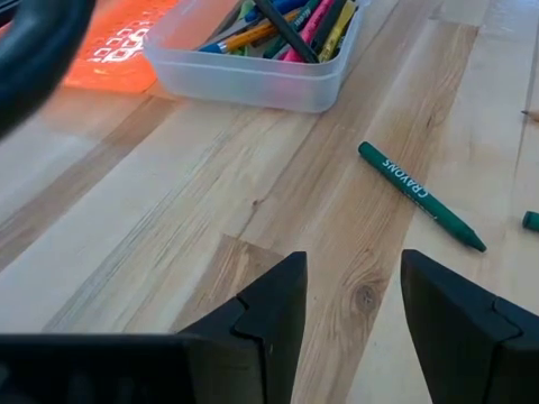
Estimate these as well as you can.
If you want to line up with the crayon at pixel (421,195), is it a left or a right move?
right
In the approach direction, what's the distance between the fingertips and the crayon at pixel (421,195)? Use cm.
8.1
